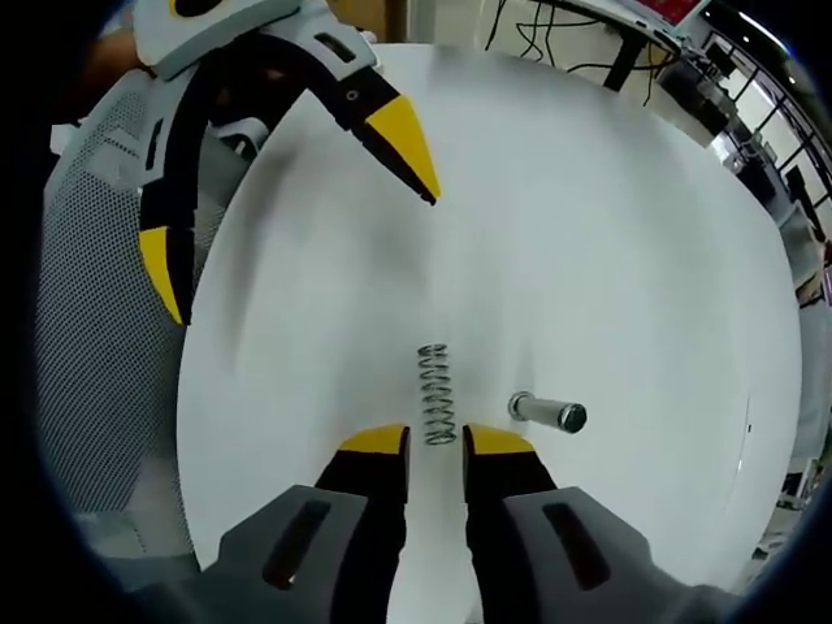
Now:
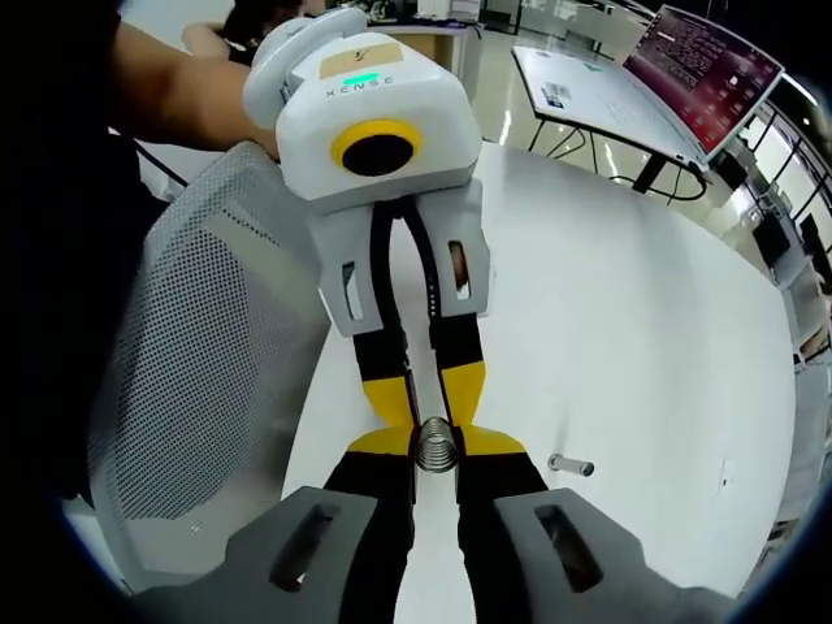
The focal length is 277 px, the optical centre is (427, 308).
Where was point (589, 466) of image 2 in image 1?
[576, 410]
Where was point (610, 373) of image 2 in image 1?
[596, 269]
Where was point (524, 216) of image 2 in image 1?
[456, 96]
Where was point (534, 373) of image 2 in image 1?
[474, 265]
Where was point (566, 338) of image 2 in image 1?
[520, 218]
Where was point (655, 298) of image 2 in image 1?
[643, 187]
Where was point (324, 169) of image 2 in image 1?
moved
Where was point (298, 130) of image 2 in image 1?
moved
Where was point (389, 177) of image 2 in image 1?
moved
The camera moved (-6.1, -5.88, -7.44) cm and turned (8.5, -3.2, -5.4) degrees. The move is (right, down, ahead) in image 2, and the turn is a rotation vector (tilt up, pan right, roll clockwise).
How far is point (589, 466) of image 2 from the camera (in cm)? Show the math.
Match in image 1: (576, 410)
Lens distortion: too large to triangulate
Depth by eye ~ 15.0 cm
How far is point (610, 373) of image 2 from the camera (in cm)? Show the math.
Match in image 1: (596, 269)
Lens distortion: too large to triangulate
Depth by eye ~ 23.5 cm
